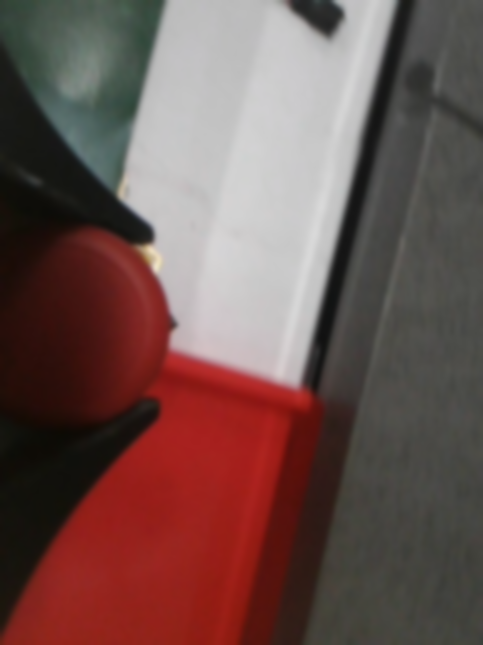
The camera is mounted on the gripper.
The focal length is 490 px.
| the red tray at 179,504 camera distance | 362 millimeters. |
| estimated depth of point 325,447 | 335 millimeters. |
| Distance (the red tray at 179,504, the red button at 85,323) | 312 millimeters. |
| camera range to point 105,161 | 276 millimeters. |
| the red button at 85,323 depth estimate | 82 millimeters. |
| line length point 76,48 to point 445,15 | 247 millimeters. |
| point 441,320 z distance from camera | 334 millimeters. |
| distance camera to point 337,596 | 307 millimeters. |
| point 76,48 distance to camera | 271 millimeters. |
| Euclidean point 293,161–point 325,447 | 220 millimeters. |
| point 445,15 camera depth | 344 millimeters. |
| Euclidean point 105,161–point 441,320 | 233 millimeters. |
